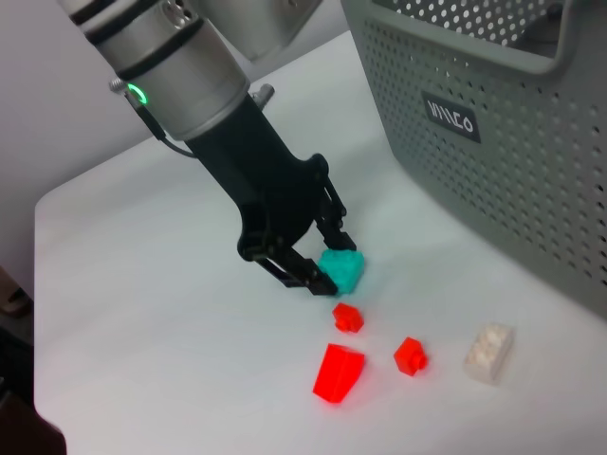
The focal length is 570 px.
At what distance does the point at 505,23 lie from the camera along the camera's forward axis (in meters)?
0.515

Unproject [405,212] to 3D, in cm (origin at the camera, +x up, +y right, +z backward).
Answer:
(1.3, 7.6, -45.3)

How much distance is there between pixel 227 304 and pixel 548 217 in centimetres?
24.8

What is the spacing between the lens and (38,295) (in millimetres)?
565

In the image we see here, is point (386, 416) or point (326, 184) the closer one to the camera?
point (386, 416)

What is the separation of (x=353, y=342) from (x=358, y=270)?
0.059m

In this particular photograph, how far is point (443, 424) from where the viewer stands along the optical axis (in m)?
0.311

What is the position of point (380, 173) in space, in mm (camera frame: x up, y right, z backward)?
(49, 63, -505)

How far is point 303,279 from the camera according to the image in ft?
1.240

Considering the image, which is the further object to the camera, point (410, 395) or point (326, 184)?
point (326, 184)

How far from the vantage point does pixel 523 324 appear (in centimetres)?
33.9

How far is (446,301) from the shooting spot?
0.372 m

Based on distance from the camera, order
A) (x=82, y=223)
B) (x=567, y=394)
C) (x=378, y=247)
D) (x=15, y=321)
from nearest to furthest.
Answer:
1. (x=567, y=394)
2. (x=378, y=247)
3. (x=82, y=223)
4. (x=15, y=321)

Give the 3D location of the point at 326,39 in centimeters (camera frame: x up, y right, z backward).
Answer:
(27.1, 2.4, -81.9)

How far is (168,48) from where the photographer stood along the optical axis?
28.2 cm

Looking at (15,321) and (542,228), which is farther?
(15,321)

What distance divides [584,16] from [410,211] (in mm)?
256

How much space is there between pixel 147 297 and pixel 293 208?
0.664 ft

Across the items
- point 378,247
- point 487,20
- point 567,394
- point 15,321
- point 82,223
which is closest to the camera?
point 567,394

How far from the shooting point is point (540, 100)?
25.6 cm

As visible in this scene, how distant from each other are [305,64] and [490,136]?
1.586ft

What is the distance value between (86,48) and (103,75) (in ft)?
0.120

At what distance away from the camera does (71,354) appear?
0.475 metres
